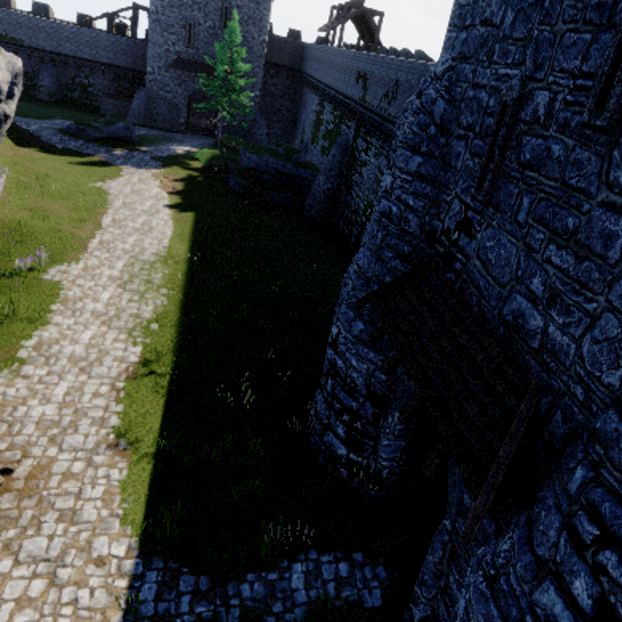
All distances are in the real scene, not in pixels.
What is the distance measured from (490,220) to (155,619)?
9122 mm

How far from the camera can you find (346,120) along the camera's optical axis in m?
31.8

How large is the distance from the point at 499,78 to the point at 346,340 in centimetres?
701

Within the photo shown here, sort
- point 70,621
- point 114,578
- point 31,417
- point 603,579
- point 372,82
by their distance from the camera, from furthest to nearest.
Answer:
point 372,82 > point 31,417 > point 114,578 > point 70,621 > point 603,579

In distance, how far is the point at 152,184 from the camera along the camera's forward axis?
32.7 metres

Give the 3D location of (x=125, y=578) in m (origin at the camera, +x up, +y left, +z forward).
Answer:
(-4.86, 3.28, 10.39)

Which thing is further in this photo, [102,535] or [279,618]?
[102,535]

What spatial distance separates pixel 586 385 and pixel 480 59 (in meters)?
6.49

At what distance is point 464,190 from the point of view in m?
9.28

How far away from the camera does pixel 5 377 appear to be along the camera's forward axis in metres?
14.6

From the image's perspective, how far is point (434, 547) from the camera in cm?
907

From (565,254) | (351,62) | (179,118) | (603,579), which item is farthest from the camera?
(179,118)

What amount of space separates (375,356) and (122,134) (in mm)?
33946

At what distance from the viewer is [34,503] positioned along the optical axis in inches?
449

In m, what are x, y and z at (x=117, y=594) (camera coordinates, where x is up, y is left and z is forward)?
(-5.00, 3.33, 10.13)

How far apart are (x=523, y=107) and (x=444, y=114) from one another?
2.92 meters

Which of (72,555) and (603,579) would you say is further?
(72,555)

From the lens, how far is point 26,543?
10.6 metres

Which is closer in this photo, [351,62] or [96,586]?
[96,586]

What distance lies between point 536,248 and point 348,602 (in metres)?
7.98

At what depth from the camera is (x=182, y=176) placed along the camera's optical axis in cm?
3567

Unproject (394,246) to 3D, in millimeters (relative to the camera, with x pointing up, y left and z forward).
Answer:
(1508, -1966, 11369)

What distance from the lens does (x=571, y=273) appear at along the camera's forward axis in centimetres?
622
